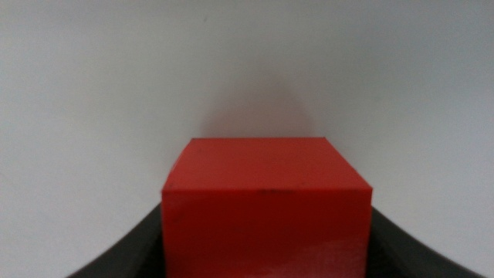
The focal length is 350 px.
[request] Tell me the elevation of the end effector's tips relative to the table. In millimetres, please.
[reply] 22 millimetres
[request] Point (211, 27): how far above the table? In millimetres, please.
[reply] 0 millimetres
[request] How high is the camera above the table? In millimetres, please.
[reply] 134 millimetres
